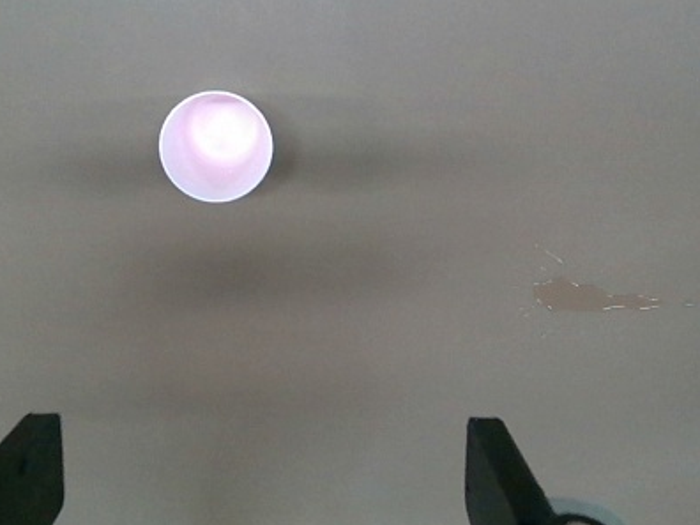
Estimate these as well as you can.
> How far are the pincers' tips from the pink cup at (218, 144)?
38.7 cm
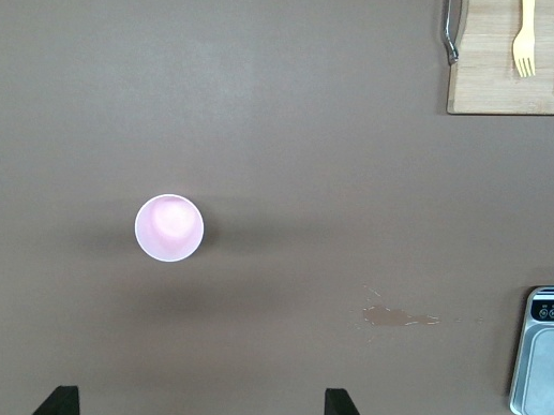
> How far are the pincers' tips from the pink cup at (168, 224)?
38.8 cm
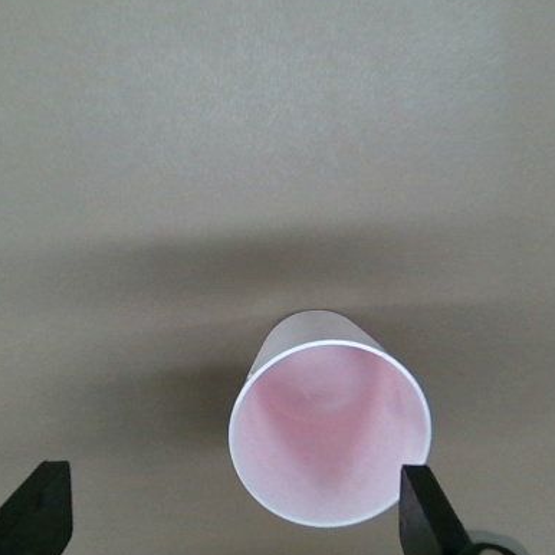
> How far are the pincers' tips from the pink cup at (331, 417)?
12.7 cm
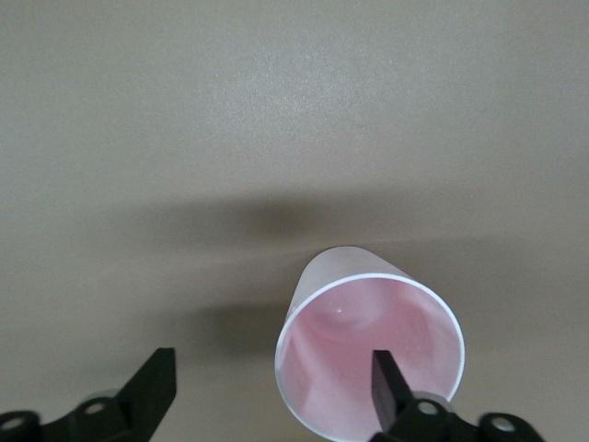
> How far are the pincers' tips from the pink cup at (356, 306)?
7.5 cm
